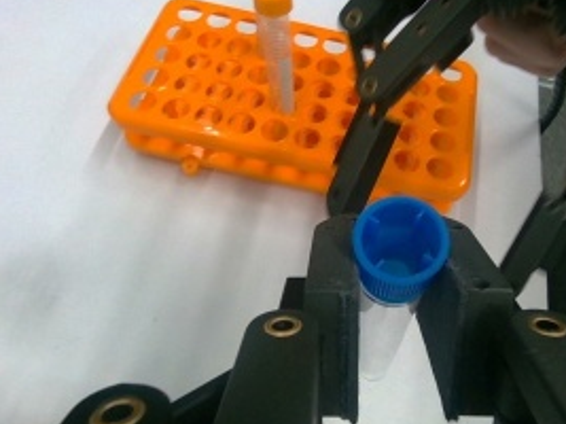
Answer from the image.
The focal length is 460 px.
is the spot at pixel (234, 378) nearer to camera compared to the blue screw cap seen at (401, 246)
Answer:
yes
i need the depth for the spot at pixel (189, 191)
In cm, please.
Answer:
34.3 centimeters
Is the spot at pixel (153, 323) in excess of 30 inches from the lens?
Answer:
no
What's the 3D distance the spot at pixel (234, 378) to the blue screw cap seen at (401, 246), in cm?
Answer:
5.4 centimeters
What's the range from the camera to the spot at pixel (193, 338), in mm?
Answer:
293 millimeters
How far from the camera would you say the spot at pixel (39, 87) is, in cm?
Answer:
38.7 centimeters
